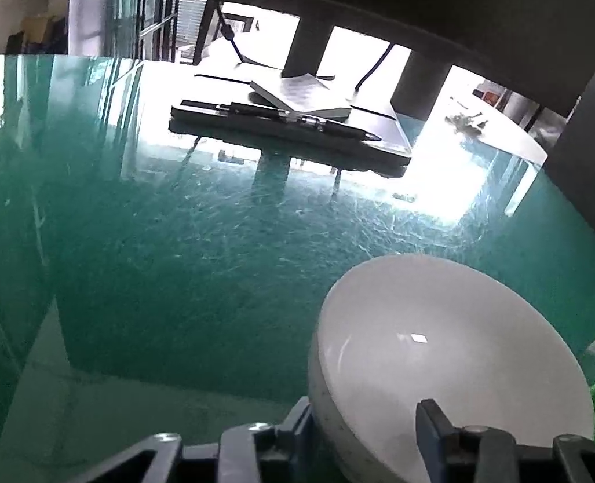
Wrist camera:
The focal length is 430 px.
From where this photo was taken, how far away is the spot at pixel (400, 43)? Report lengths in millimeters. I'd estimate 357 millimetres.
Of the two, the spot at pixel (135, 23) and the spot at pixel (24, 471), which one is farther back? The spot at pixel (135, 23) is farther.
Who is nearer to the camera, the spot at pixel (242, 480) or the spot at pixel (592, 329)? The spot at pixel (242, 480) is closest.
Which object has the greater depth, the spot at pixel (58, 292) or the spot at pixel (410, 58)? That would be the spot at pixel (410, 58).
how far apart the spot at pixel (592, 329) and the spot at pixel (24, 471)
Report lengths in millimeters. Straight line: 362 millimetres.
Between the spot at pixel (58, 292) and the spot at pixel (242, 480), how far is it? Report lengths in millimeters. It comes to 158 millimetres.
